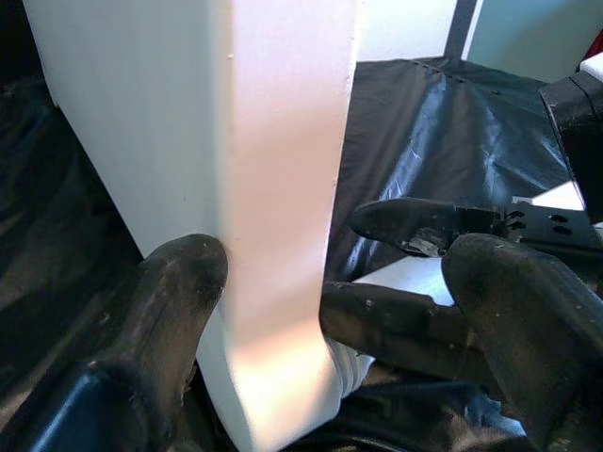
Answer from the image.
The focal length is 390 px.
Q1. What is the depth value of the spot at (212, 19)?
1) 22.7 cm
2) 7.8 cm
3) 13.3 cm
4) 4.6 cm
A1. 2

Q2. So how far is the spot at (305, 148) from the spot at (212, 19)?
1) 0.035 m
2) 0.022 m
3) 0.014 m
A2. 1

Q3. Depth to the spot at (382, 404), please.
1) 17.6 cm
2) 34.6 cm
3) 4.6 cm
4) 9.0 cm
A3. 1

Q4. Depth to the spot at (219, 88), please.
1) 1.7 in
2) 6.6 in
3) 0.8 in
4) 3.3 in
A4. 4

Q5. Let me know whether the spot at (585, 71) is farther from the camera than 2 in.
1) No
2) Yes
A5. 2

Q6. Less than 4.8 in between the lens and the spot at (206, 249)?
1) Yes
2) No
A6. 1

